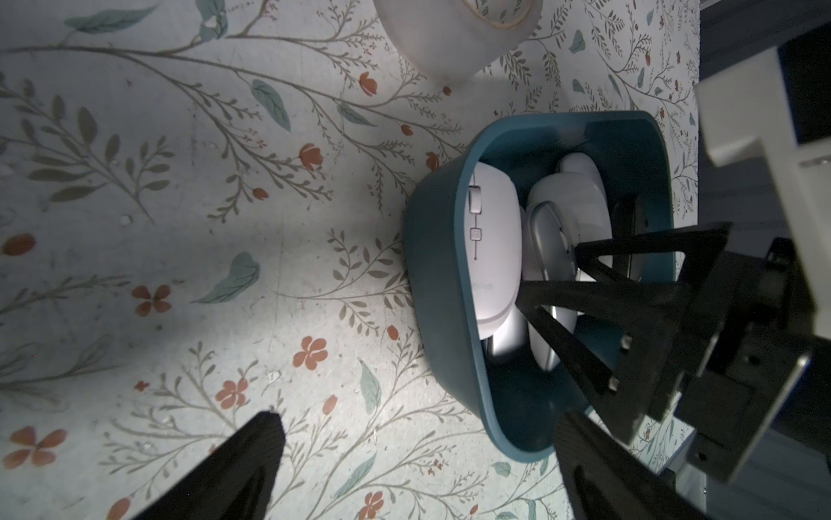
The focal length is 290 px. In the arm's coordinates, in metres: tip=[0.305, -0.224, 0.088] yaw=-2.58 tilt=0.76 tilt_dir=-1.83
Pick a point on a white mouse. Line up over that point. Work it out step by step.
White mouse: at (491, 204)
Spot straight below the gripper: (337, 362)
Error right in the picture ≈ 0.073 m
Error up in the picture ≈ 0.080 m
Picture right, in the arm's axes = (cos(yaw), sin(yaw)) = (cos(-2.58), sin(-2.58)) = (-0.846, -0.533)
Picture up, in the arm's axes = (-sin(yaw), cos(yaw)) = (0.533, -0.846)
Move = error right × picture right + error up × picture up = 0.073 × (-0.846, -0.533) + 0.080 × (0.533, -0.846) = (-0.019, -0.107) m
Goal = tip + move = (0.305, -0.224) + (-0.019, -0.107) = (0.286, -0.331) m
Distance to move = √((-0.019)² + (-0.107)²) = 0.109 m
Lined up before the move (within 0.02 m)? 0.109 ≥ 0.02, so no
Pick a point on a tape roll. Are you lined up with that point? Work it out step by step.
Tape roll: at (448, 37)
Spot straight below the gripper: (337, 362)
Error right in the picture ≈ 0.049 m
Error up in the picture ≈ 0.162 m
Picture right, in the arm's axes = (cos(yaw), sin(yaw)) = (cos(-2.58), sin(-2.58)) = (-0.846, -0.533)
Picture up, in the arm's axes = (-sin(yaw), cos(yaw)) = (0.533, -0.846)
Move = error right × picture right + error up × picture up = 0.049 × (-0.846, -0.533) + 0.162 × (0.533, -0.846) = (0.045, -0.163) m
Goal = tip + move = (0.305, -0.224) + (0.045, -0.163) = (0.350, -0.387) m
Distance to move = √(0.045² + (-0.163)²) = 0.169 m
Lined up (within 0.02 m)? 0.169 ≥ 0.02, so no
